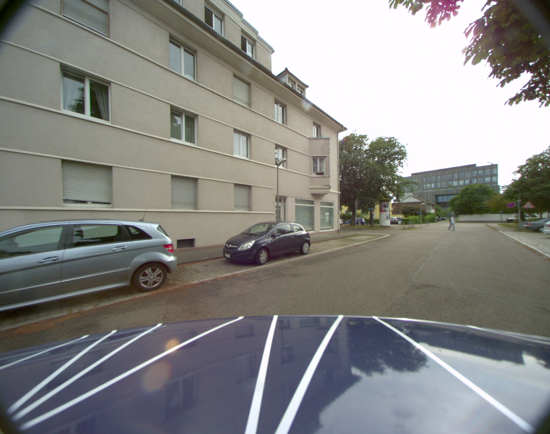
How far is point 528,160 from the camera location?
2194cm

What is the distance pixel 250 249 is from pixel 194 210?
13.9ft

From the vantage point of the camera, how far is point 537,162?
20439 millimetres

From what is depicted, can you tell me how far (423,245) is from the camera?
36.8 feet

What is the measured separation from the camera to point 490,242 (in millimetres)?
12993

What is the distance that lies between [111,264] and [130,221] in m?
4.20

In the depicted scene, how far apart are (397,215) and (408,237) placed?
50.8m

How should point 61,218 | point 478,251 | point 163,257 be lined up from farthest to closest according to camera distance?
point 478,251, point 61,218, point 163,257

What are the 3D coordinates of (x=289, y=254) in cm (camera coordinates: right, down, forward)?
(55, 141, 774)

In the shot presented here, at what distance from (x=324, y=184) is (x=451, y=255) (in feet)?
29.1

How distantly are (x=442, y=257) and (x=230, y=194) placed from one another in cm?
999

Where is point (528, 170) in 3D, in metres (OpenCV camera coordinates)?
(27.29, -5.30, 20.86)

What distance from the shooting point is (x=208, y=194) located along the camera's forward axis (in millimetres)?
9324

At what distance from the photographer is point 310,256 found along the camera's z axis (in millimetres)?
8598

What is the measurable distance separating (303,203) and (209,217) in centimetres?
806

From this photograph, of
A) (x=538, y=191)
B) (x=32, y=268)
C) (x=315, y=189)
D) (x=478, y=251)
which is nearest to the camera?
(x=32, y=268)

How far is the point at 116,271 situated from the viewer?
12.5 feet

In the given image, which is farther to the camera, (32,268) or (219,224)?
(219,224)

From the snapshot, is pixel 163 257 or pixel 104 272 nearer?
pixel 104 272

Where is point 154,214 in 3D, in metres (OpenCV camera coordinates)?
(-4.89, -0.20, 7.74)

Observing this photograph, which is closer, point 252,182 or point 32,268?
point 32,268

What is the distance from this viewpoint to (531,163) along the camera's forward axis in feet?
67.8

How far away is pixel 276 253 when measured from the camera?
704 centimetres
